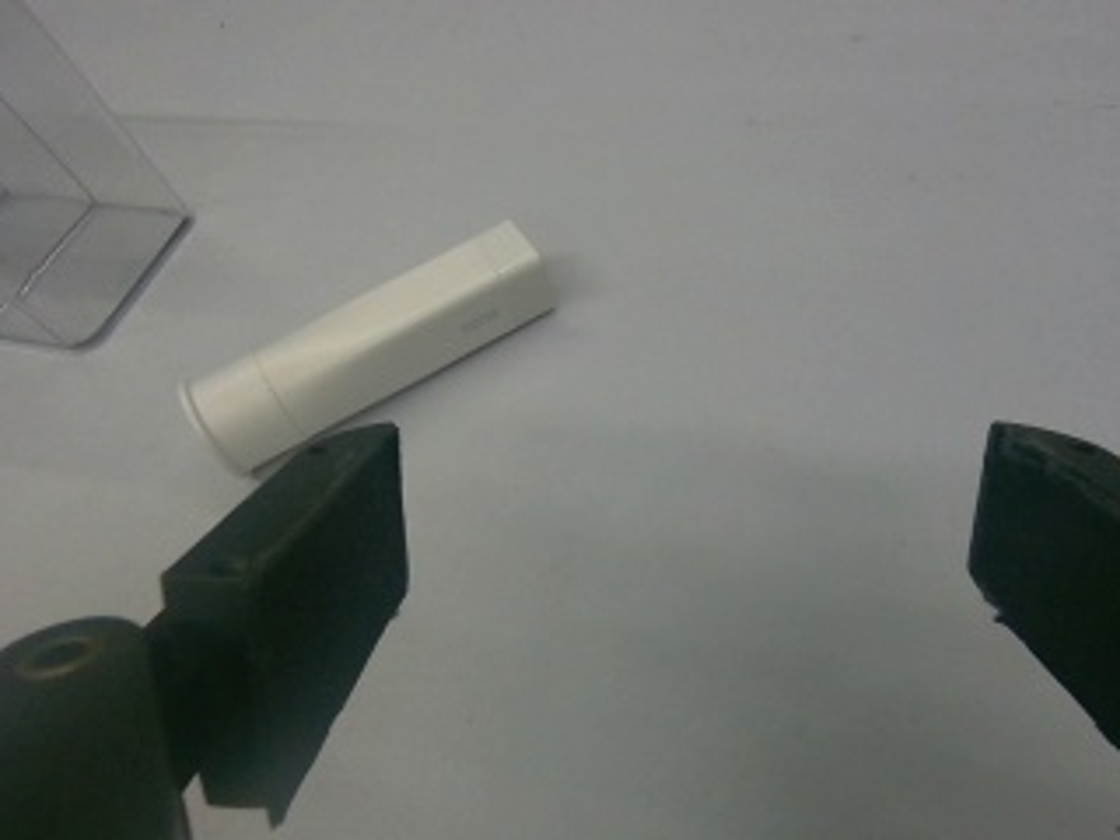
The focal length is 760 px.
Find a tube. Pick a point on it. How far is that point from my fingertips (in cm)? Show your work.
Where the fingertips would meet: at (677, 477), depth ≈ 11.2 cm
Tube: at (365, 344), depth ≈ 17.5 cm
Forward = object depth − fingertip depth = 17.5 − 11.2 = 6.3 cm
Right of the fingertips ≈ -6.7 cm
Down from the fingertips ≈ -2.6 cm
Distance = √(forward² + right² + down²) = √(6.3² + (-6.7)² + (-2.6)²) = 9.6 cm
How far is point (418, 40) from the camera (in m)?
0.280
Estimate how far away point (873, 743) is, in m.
0.134
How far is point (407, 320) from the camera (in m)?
0.177
